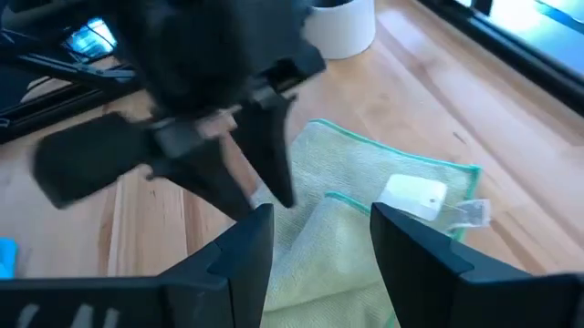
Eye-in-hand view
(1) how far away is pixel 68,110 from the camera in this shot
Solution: approx. 19.7 inches
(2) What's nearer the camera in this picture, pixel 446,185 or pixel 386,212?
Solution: pixel 386,212
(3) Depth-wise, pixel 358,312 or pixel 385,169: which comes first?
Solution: pixel 358,312
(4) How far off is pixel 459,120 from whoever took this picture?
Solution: approx. 12.4 inches
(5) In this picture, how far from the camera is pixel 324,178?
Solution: approx. 12.2 inches
